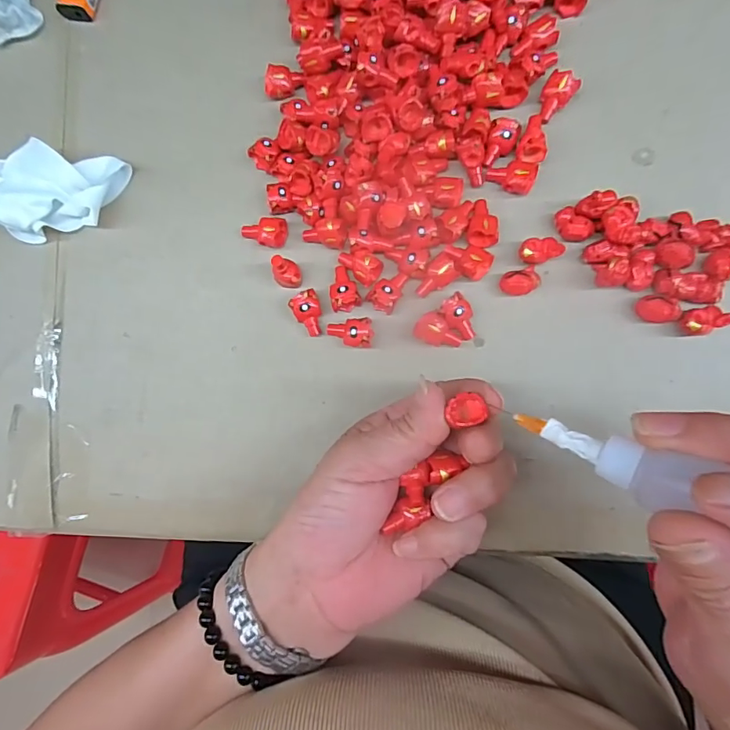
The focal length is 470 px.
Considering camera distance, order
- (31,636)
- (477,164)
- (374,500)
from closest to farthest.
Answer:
(374,500) < (477,164) < (31,636)

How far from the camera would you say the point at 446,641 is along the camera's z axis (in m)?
0.27

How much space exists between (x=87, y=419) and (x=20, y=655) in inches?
18.81

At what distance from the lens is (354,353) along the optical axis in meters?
0.27

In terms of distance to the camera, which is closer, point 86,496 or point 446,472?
point 446,472

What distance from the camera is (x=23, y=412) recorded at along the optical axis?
0.27 meters

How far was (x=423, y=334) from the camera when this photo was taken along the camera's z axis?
0.27m

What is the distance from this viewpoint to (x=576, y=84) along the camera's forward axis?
267 mm

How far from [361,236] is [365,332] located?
5.4cm

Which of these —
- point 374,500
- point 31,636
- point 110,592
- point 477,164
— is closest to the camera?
point 374,500

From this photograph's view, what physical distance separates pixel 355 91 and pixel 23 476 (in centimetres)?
30.9

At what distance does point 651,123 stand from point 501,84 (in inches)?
3.43

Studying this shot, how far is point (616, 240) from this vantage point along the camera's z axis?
0.26 meters

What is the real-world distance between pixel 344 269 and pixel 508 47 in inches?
6.30

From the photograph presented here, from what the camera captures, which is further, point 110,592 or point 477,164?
point 110,592

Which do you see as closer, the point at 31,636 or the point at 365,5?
the point at 365,5

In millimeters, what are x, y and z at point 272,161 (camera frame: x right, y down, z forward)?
(-54, -119, 269)

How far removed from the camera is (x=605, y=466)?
0.17 m

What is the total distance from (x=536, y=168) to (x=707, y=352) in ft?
0.43

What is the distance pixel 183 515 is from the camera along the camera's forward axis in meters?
0.27

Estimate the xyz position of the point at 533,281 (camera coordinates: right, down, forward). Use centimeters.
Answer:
(8.8, -4.5, 26.2)

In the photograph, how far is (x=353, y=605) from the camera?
21.0 cm

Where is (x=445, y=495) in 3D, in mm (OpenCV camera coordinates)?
(33, 56, 207)
